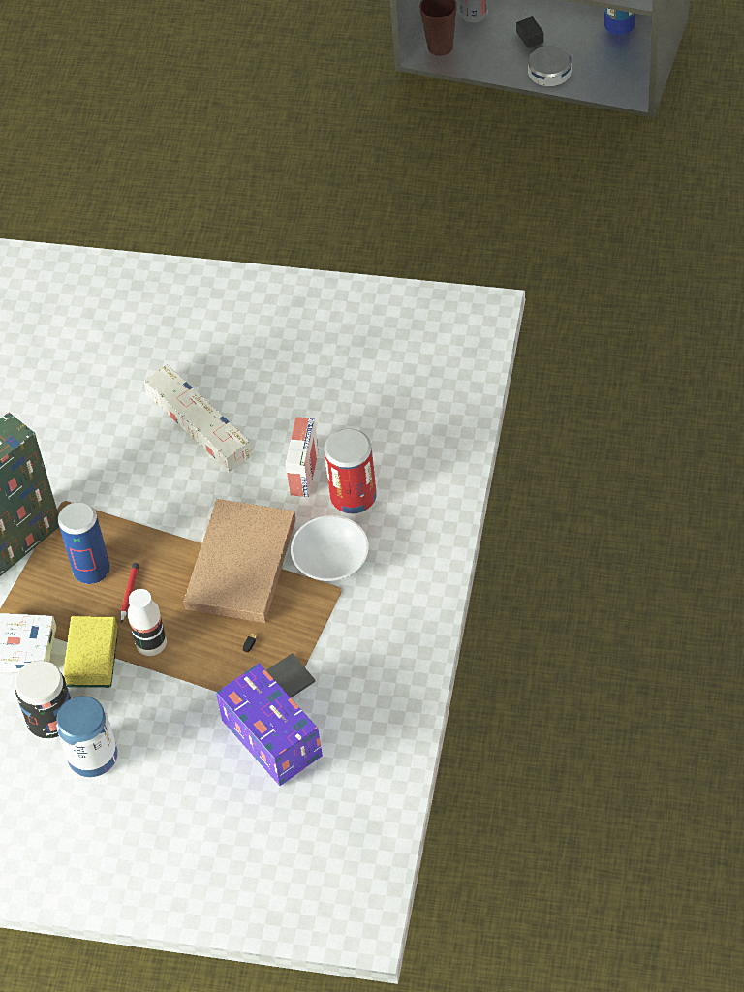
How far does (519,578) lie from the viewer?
4.283 meters

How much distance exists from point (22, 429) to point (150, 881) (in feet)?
2.080

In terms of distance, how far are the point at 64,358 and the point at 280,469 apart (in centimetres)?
39.3

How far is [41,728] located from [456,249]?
65.74 inches

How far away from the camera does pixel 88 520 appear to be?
341.9 centimetres

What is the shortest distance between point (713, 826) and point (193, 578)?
1022 millimetres

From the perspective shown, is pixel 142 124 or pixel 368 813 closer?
pixel 368 813

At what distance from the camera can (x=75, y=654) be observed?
3.417m

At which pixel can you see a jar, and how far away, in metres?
(41, 697), 3.301 metres

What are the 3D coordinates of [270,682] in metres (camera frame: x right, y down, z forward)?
(-0.134, 0.246, 3.323)

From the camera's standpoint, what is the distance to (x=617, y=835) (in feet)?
13.104

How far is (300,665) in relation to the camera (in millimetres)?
3418

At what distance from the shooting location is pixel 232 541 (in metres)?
3.521

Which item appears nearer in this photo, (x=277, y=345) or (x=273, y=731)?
(x=273, y=731)

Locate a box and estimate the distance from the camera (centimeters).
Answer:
(301, 456), 353.0 centimeters

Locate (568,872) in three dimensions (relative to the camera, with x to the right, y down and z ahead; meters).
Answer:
(0.309, 0.592, 3.963)

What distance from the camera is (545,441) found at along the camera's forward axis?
4445 mm

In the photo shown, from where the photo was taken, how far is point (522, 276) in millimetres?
4663
